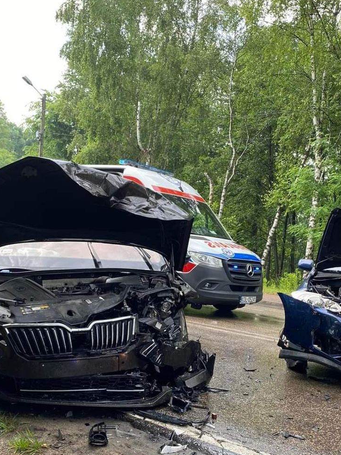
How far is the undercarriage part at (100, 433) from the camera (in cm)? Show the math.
Endpoints: (89, 429), (115, 429)
Real size ~ 17.8 cm
Size in the image = 115 - 89 = 26 px
Focal length ~ 480 px
Depth = focal length * real size / size in the image = 480 * 17.8 / 26 = 328.6 cm
